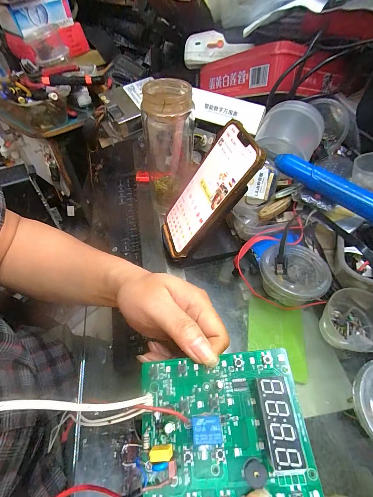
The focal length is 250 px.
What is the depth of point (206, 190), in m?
0.296
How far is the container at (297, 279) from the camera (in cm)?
31.6
